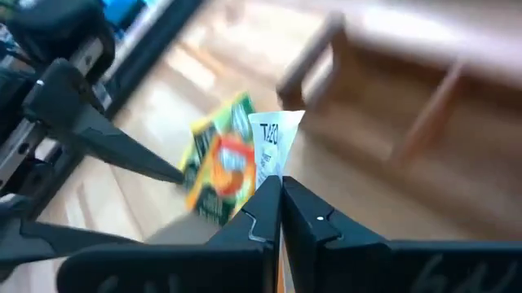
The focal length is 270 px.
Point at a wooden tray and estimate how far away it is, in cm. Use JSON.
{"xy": [413, 102], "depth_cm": 18.9}
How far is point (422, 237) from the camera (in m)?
0.160
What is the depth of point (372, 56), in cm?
18.3
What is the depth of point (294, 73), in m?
0.181
